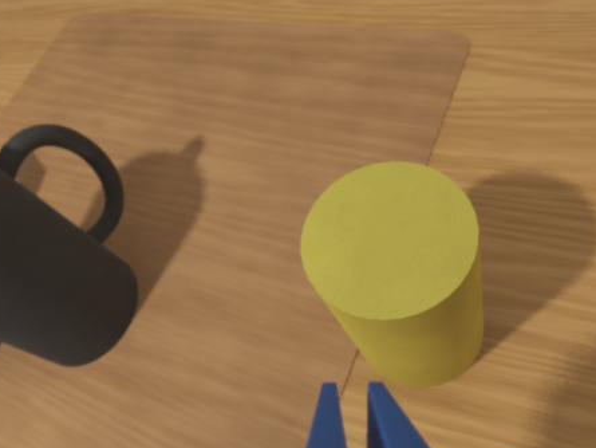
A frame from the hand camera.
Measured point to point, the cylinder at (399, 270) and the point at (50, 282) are 15.5 cm apart.
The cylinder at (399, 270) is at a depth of 16.1 cm.
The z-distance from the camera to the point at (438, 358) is 19.4 cm.
